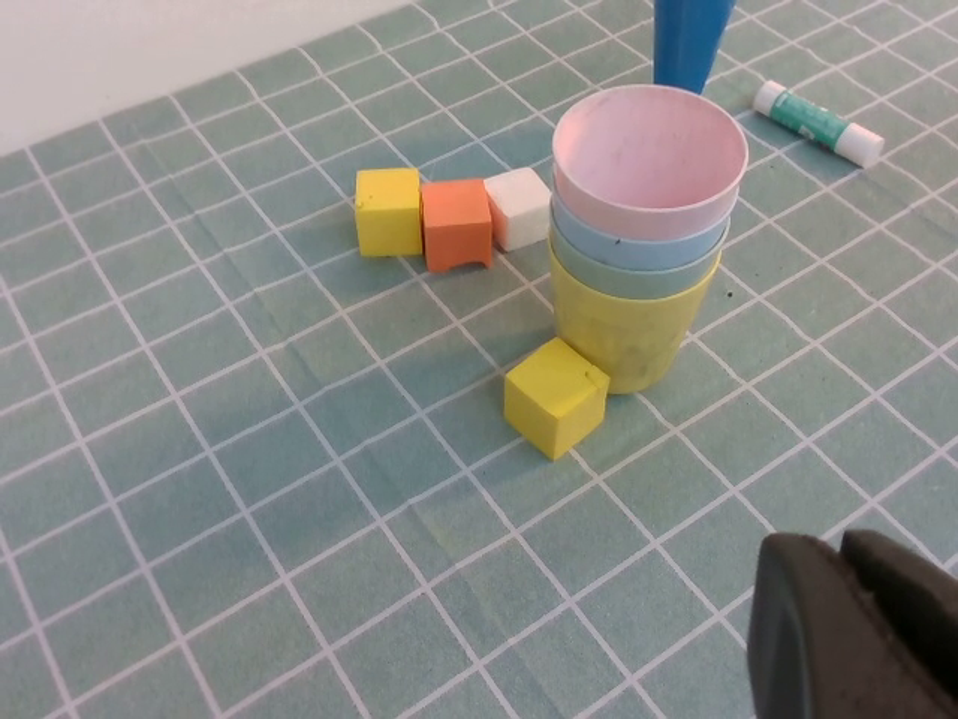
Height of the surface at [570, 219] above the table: 118 millimeters
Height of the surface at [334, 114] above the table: 0 millimeters
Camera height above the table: 374 millimeters
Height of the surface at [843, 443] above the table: 0 millimeters
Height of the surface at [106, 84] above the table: 20 millimeters
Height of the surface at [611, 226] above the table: 129 millimeters
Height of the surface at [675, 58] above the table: 71 millimeters
